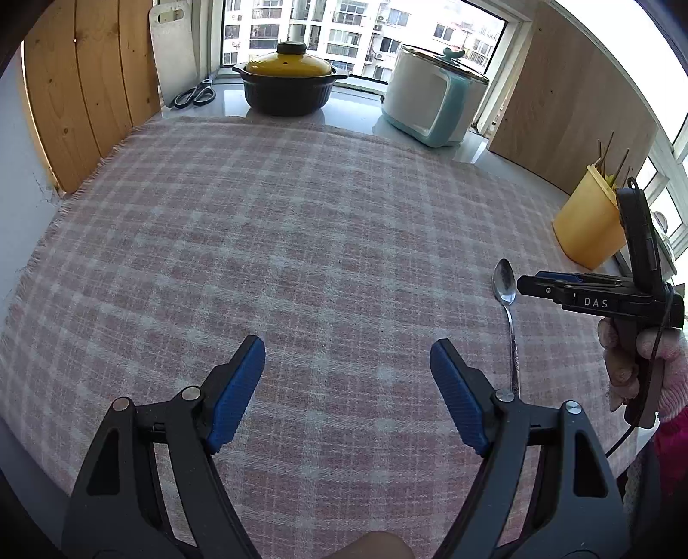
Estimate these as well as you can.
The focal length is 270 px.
depth of the plaid cloth located at <280, 224>
Options: 170 millimeters | 241 millimeters | 119 millimeters | 84 millimeters
241 millimeters
Which one's nearer, the surface at <356, 176> or the spoon located at <508, 301>?
Options: the surface at <356, 176> | the spoon located at <508, 301>
the spoon located at <508, 301>
Work out how far the surface at <394, 241> is from the camera's viewpoint.
Options: 451 millimeters | 256 millimeters
256 millimeters
The surface at <319, 372> — depth?
Options: 369 millimeters | 176 millimeters | 84 millimeters
176 millimeters
Need depth of the surface at <408, 124> from the camera.
Options: 384 millimeters | 600 millimeters
384 millimeters
